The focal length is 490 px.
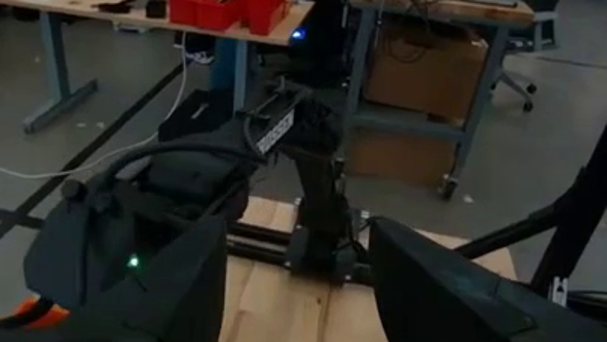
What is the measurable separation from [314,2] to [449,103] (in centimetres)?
103.5

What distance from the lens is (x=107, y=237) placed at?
281 millimetres

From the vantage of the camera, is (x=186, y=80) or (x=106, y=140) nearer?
(x=106, y=140)

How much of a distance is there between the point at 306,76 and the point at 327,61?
227mm

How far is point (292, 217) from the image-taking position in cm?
102.2

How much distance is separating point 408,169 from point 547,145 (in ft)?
3.982

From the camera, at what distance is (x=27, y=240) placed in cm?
210.9

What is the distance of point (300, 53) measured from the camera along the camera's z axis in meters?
3.858

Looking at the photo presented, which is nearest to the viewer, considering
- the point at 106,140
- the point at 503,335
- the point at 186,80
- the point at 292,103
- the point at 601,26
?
the point at 503,335

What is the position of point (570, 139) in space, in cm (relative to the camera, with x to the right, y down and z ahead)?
(180.4, -21.8, 346.7)

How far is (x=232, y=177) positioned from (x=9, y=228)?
2.225 m

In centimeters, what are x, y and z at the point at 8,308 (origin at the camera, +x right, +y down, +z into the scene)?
(-113.3, 52.7, 178.0)

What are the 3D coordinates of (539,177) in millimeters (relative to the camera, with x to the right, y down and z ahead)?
(1382, 33, 2992)

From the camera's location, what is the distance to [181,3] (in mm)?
2233

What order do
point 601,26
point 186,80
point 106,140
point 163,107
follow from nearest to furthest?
point 106,140
point 163,107
point 186,80
point 601,26

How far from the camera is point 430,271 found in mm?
81

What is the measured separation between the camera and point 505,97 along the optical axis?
3973 millimetres

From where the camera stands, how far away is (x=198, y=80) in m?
3.728

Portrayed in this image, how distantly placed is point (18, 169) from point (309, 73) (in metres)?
2.071

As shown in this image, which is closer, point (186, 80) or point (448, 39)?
point (448, 39)

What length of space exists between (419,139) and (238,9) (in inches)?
44.79

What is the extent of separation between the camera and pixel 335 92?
355.0 centimetres

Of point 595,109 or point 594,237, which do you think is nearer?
point 594,237
